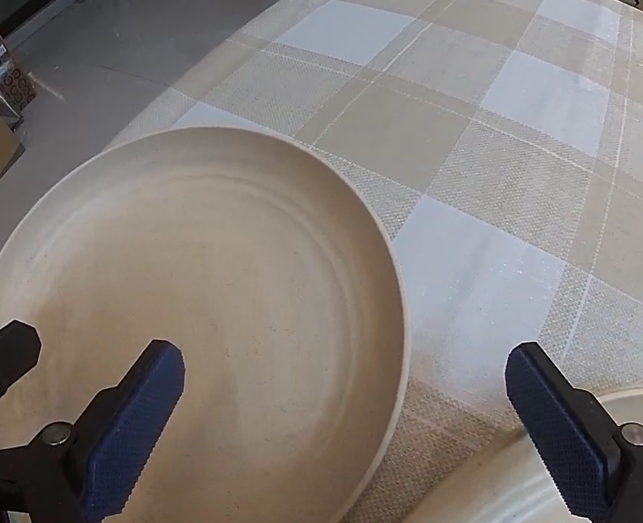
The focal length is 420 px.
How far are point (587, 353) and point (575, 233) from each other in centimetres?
5.8

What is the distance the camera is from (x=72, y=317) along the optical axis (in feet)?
0.567

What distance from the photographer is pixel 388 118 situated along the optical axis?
0.701ft

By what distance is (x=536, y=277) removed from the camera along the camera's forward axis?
0.160 meters

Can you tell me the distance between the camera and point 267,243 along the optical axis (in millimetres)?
183

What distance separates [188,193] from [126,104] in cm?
101.4

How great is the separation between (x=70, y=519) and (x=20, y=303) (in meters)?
0.166

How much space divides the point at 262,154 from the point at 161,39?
4.264 feet

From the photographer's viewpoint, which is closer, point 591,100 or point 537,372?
point 537,372

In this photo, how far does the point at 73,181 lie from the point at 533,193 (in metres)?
0.229

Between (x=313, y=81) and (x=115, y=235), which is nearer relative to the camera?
(x=115, y=235)

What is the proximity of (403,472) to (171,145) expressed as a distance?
0.575ft

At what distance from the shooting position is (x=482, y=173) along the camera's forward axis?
0.621 ft

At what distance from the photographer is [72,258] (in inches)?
7.31

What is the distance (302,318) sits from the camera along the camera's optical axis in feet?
0.534

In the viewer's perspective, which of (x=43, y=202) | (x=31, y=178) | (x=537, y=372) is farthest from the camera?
(x=31, y=178)

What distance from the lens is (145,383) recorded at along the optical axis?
3.64 inches

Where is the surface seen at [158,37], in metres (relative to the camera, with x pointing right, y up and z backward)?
(-0.557, 0.737, -1.180)

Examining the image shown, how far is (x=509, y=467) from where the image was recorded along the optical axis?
0.105m

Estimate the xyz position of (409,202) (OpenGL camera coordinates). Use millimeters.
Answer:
(40, 26, -186)

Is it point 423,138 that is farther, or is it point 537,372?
point 423,138

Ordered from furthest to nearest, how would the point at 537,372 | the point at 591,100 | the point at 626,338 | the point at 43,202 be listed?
the point at 591,100 > the point at 43,202 > the point at 626,338 > the point at 537,372

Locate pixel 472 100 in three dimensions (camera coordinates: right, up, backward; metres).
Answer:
(0.086, 0.091, -0.215)
